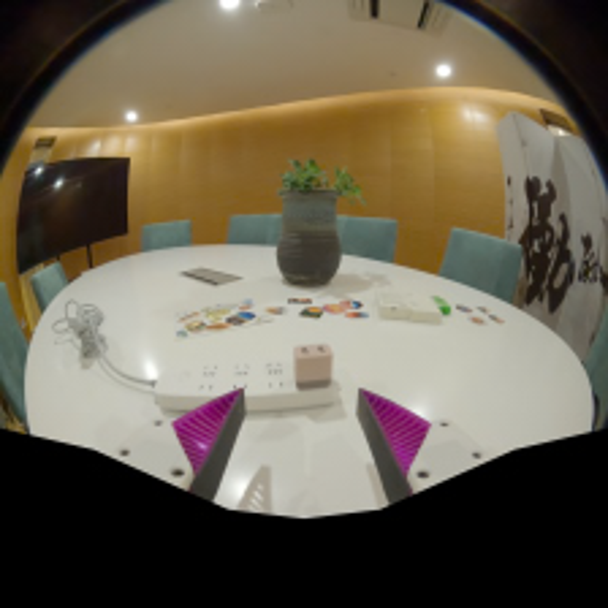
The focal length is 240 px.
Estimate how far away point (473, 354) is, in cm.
35.4
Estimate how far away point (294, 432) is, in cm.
23.2
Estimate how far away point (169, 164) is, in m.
2.628
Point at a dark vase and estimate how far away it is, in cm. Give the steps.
Pixel: (308, 251)
Opposite edges: (280, 237), (337, 237)
Size in the image = 337 - 280 = 57 px
Real size: about 16.5 cm
Depth = focal length * real size / size in the image = 240 * 16.5 / 57 = 69.5 cm
